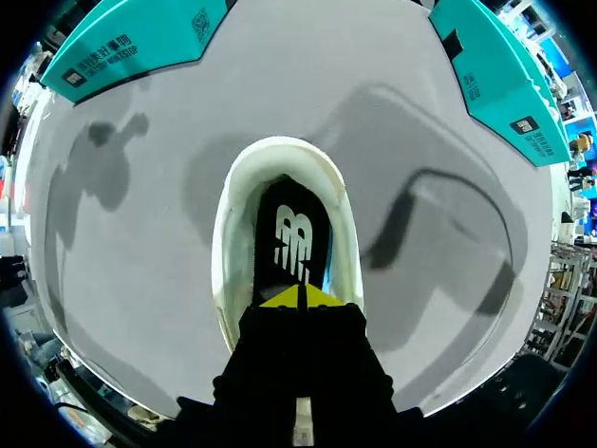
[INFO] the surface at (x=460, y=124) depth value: 19.4 centimetres
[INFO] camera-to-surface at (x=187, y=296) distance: 18.2 centimetres
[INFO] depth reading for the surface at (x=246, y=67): 17.7 centimetres
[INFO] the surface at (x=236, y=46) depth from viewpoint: 17.5 centimetres
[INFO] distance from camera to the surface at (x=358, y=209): 18.9 centimetres
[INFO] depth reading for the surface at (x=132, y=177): 17.4 centimetres
